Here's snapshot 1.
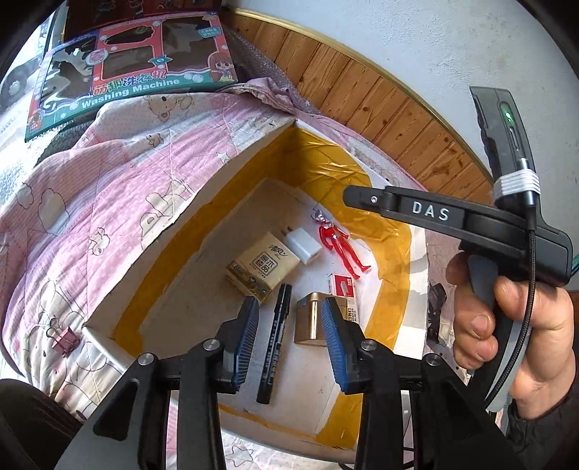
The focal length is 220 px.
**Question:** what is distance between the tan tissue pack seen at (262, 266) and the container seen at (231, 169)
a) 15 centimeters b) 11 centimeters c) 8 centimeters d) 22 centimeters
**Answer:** b

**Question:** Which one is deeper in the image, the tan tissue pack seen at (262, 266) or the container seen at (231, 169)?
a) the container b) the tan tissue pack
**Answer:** b

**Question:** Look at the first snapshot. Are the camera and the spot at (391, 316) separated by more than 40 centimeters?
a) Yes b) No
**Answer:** b

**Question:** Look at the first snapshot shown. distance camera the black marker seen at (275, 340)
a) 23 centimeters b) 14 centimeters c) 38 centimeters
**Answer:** a

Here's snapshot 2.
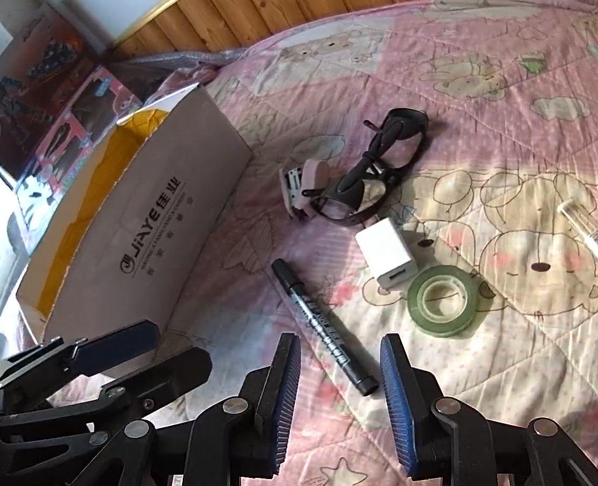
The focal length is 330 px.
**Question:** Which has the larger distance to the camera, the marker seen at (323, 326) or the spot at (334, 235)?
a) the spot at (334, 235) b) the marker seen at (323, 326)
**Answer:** a

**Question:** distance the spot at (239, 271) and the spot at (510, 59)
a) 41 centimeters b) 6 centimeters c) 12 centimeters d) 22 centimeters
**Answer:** a

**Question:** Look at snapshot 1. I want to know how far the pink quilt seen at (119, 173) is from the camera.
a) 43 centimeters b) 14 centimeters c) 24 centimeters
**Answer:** c

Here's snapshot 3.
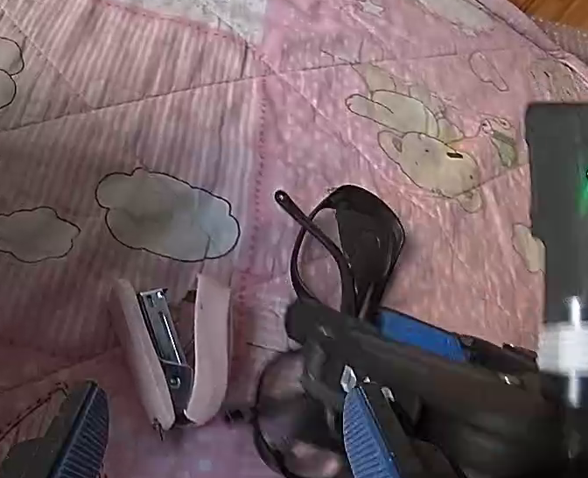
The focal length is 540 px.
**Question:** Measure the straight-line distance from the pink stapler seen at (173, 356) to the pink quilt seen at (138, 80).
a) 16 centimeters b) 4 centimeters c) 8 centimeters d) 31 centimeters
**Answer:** a

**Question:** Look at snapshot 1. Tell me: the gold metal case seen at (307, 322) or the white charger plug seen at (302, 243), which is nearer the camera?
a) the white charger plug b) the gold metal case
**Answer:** b

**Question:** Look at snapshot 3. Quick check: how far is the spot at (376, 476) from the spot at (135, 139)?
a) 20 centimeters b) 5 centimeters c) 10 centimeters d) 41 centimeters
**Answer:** a

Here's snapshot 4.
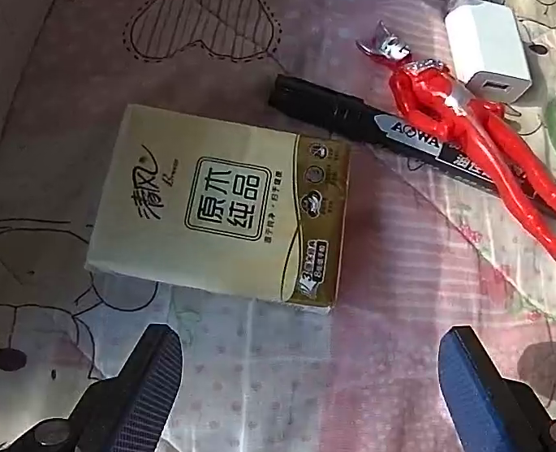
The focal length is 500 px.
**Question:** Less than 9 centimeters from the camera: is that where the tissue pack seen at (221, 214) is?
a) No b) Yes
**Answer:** a

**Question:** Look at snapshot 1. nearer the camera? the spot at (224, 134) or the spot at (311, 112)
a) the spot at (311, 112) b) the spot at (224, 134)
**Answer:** b

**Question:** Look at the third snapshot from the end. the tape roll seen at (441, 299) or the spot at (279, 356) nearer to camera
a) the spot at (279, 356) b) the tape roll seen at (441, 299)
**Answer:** a

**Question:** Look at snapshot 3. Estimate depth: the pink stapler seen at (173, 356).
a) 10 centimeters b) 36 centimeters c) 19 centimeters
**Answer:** c

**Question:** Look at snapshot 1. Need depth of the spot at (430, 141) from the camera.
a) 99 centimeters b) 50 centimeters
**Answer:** b

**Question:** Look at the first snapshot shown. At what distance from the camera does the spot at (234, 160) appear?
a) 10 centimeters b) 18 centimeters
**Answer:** b

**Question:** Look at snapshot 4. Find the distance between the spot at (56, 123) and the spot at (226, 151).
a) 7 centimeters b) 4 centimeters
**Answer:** a

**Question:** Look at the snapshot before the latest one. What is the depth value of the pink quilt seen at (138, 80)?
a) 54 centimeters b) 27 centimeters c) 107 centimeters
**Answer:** b

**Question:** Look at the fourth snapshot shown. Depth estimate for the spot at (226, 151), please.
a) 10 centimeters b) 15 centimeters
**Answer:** b

